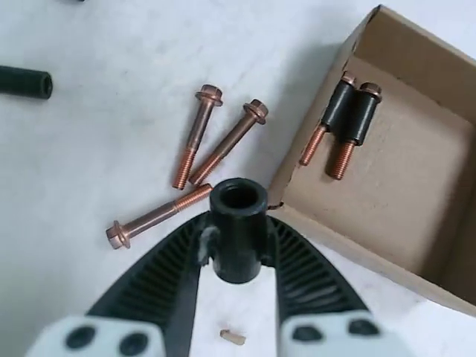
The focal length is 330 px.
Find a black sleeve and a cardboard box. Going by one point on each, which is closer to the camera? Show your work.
Black sleeve: at (239, 249), depth ≈ 11.9 cm
Cardboard box: at (417, 200), depth ≈ 26.6 cm
Comparison: 11.9 < 26.6
Closer: black sleeve
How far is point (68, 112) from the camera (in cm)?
23.7
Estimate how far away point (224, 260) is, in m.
0.124
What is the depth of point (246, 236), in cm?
11.6
